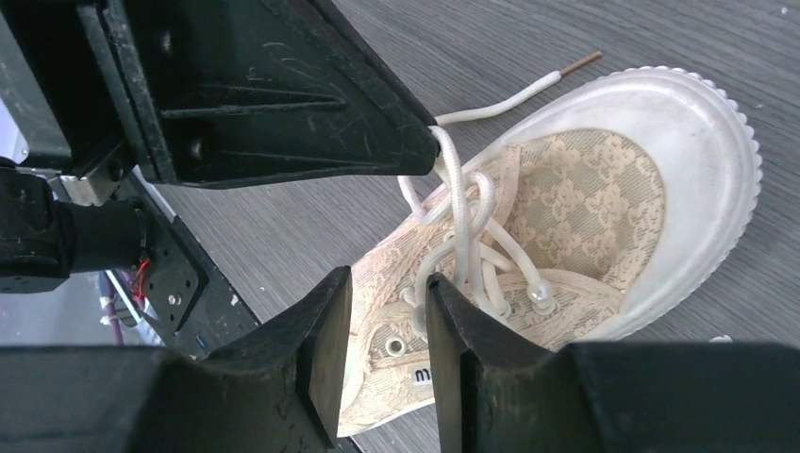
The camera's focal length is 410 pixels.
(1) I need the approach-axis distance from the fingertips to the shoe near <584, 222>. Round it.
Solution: About 2 centimetres, forward only.
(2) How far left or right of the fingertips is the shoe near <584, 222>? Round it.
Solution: Best guess: 8 centimetres to the right.
